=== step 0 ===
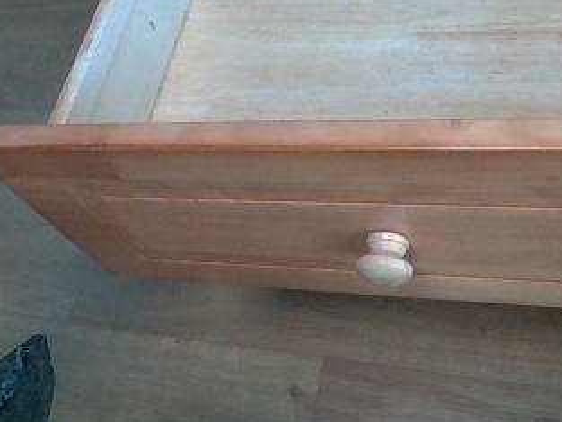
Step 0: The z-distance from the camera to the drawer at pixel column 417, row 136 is twenty-six centimetres.
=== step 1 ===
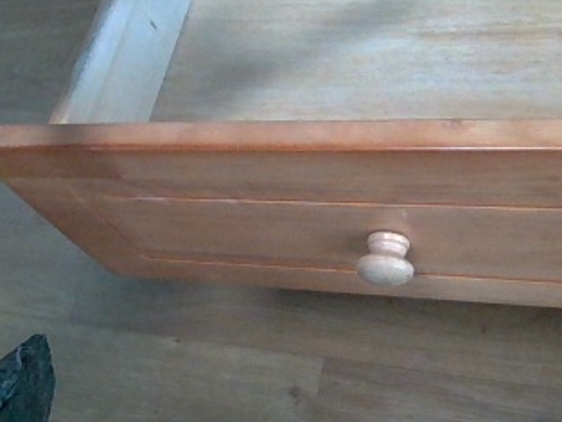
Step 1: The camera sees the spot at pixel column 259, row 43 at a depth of forty-five centimetres.
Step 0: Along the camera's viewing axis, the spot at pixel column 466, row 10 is forty-two centimetres out.
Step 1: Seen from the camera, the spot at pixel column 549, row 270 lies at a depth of thirty-two centimetres.
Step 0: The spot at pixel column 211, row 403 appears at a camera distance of sixty-eight centimetres.
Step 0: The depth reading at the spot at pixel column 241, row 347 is seventy centimetres.
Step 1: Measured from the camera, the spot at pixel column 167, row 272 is forty-two centimetres away.
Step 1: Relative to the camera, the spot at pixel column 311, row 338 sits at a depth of sixty-eight centimetres.
